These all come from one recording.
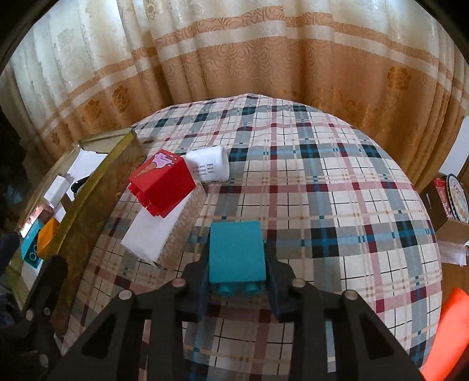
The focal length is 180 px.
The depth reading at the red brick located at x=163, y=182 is 11.8 centimeters.
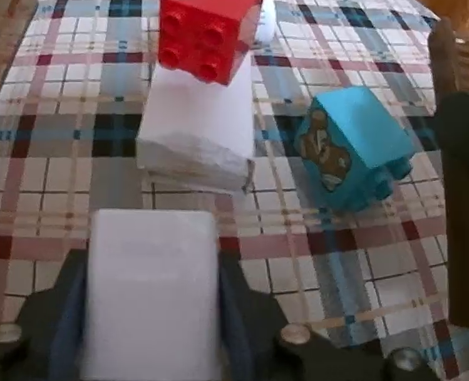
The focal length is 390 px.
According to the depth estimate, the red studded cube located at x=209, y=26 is 12.6 centimeters from the camera.
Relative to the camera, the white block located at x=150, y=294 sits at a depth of 10.3 centimeters.
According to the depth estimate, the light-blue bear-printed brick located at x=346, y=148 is 14.0 centimeters from the camera.
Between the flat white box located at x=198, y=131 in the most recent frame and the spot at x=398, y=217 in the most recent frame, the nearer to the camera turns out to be the flat white box located at x=198, y=131 in the most recent frame.
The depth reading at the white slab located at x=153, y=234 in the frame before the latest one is 12.4 centimeters.
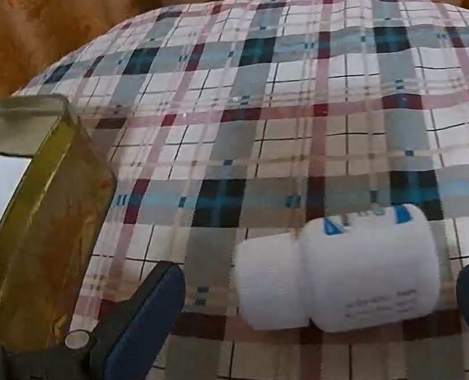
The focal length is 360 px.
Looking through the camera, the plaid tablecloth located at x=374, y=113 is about 16.0 centimeters away.
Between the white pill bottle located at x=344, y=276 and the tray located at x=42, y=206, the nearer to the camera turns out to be the white pill bottle.
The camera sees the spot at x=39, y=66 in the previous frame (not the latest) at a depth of 17.1 centimeters.
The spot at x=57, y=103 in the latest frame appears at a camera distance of 14.3 centimeters.
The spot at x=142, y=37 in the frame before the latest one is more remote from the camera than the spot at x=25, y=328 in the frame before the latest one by 12.4 centimeters.
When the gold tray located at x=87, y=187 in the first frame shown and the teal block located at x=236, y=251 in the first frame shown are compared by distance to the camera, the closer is the teal block.
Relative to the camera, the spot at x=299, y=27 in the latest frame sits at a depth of 21.0 centimeters.
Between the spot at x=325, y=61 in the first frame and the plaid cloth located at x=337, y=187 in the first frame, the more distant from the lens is the spot at x=325, y=61 in the first frame.
